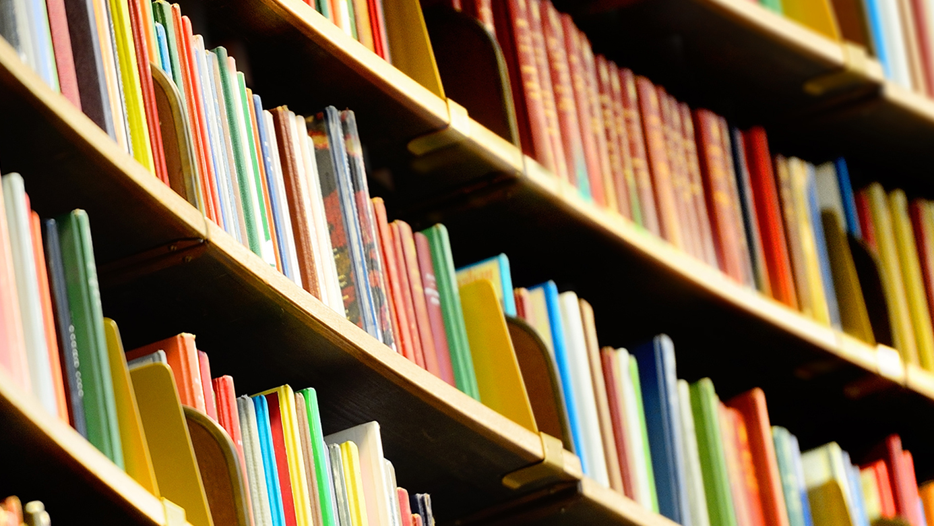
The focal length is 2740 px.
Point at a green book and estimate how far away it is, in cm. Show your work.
Pixel: (90, 334)
Opposite edges: (71, 214), (116, 463)
Size in the image = sqrt((116 - 71)^2 + (463 - 214)^2) = 253 px
Actual size: about 26.5 cm
Depth = focal length * actual size / size in the image = 2740 * 26.5 / 253 = 287.0 cm
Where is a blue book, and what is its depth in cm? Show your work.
Pixel: (346, 219)
Opposite edges: (320, 112), (376, 337)
Size in the image = sqrt((376 - 320)^2 + (337 - 112)^2) = 232 px
Actual size: about 27.8 cm
Depth = focal length * actual size / size in the image = 2740 * 27.8 / 232 = 328.3 cm
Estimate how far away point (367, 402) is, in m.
3.312
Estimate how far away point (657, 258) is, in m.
3.745
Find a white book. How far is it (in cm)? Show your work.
Pixel: (29, 290)
Opposite edges: (9, 176), (48, 411)
Size in the image = sqrt((48 - 9)^2 + (411 - 176)^2) = 238 px
Actual size: about 24.5 cm
Depth = focal length * actual size / size in the image = 2740 * 24.5 / 238 = 282.1 cm
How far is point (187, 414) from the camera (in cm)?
293.4
